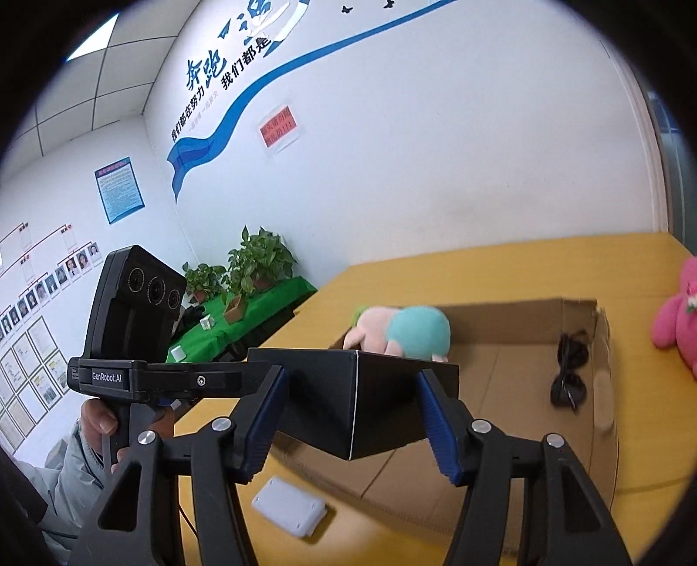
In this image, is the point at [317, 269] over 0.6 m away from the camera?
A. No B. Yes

B

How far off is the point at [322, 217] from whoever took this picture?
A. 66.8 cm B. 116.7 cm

B

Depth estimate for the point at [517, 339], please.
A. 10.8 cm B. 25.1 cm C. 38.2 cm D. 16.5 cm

C

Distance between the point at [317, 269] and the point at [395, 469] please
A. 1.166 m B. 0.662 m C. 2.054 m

A

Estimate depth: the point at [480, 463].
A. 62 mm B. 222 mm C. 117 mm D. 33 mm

A

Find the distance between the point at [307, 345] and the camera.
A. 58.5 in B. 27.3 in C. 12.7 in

B

